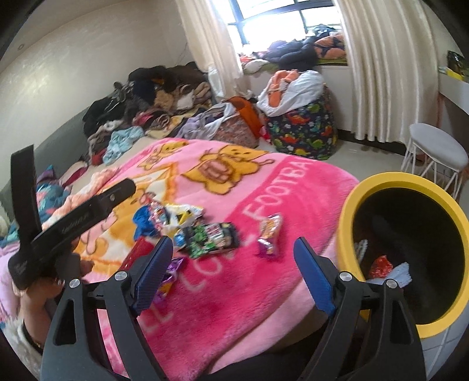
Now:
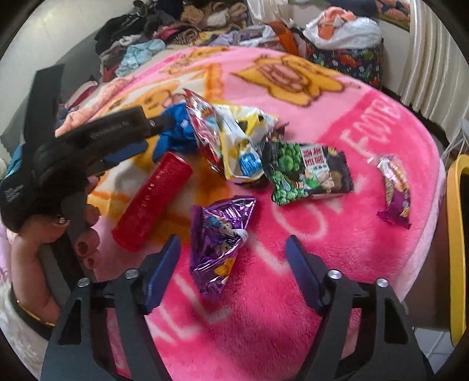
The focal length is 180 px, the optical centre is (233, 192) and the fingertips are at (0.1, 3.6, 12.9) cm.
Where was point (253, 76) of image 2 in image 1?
[195, 175]
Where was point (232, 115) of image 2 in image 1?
[175, 211]
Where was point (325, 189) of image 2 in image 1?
[218, 247]
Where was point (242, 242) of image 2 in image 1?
[173, 277]
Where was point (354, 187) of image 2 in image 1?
[243, 242]
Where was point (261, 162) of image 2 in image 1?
[184, 238]
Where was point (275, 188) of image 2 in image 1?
[191, 251]
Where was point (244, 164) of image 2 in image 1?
[177, 240]
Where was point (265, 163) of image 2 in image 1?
[187, 238]
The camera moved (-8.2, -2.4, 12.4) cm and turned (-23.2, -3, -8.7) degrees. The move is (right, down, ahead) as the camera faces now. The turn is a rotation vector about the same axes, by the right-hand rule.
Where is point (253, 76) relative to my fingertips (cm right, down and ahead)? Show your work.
In image 1: (195, 175)
Lens distortion: too large to triangulate
Depth by eye ≈ 25.0 cm
Right of the camera ≈ 3.3 cm
Down from the camera ≈ -18.8 cm
From the fingertips = (right, down, depth) - fingertips = (3.3, -18.8, 25.0) - (0.1, 3.6, 12.9) = (3.2, -22.4, 12.1) cm
Would closing now pinch that exact spot? no
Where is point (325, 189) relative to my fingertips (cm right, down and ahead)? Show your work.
In image 1: (218, 247)
Lens distortion: too large to triangulate
Depth by eye ≈ 12.6 cm
Right of the camera ≈ 7.1 cm
Down from the camera ≈ -0.2 cm
From the fingertips = (right, down, depth) - fingertips = (7.1, -0.2, 12.6) - (0.1, 3.6, 12.9) = (7.0, -3.8, -0.3) cm
Would closing now pinch that exact spot? no
